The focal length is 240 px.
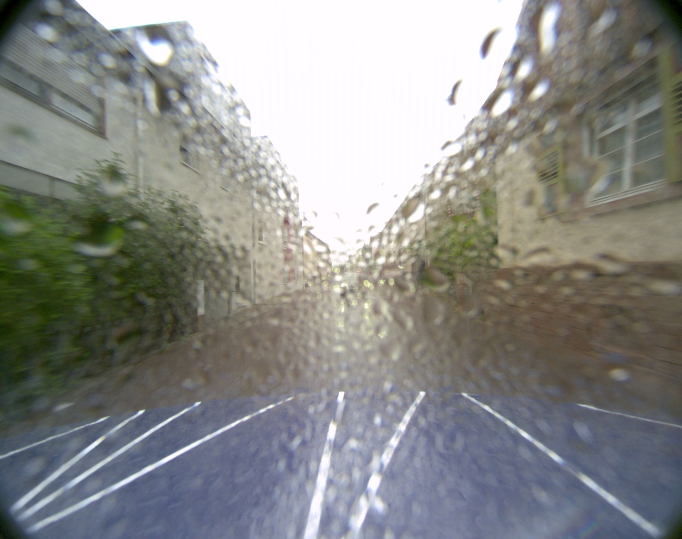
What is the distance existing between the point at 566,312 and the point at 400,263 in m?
21.4

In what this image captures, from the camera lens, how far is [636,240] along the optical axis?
292cm

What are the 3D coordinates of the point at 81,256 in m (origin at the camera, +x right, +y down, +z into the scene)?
(-3.75, -0.22, 3.44)

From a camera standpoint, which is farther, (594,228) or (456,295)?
(456,295)

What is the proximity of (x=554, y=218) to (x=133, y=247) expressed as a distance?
23.5ft

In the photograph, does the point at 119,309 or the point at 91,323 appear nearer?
the point at 91,323

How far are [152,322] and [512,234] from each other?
717cm

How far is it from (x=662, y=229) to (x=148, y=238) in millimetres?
7330

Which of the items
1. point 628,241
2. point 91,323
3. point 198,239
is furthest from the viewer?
point 198,239

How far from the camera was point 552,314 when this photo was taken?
13.3 ft

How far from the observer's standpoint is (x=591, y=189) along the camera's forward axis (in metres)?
3.60

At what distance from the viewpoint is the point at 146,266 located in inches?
159

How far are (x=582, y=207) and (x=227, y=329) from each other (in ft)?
27.5

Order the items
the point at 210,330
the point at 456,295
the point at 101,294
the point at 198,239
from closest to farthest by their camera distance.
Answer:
the point at 101,294 → the point at 198,239 → the point at 210,330 → the point at 456,295

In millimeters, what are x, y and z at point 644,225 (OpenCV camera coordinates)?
(3590, -558, 2843)

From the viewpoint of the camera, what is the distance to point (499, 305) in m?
5.43

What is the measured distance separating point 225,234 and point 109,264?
5.87m

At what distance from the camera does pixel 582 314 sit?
3557mm

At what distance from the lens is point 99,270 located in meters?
4.07

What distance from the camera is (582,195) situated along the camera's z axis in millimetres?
3624

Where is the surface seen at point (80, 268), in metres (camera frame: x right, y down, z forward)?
(-3.83, -0.06, 3.51)

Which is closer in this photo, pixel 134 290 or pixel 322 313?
pixel 134 290

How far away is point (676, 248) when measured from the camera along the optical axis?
2583mm
